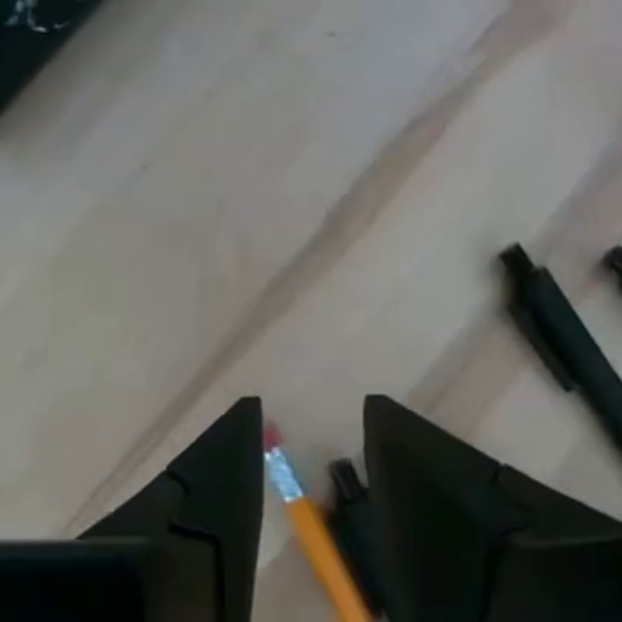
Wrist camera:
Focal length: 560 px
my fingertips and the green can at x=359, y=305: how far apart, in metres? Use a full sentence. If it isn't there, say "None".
None
is there an orange pencil here
(Y/N)
Y.
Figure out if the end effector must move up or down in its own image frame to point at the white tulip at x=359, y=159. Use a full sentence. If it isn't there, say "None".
None
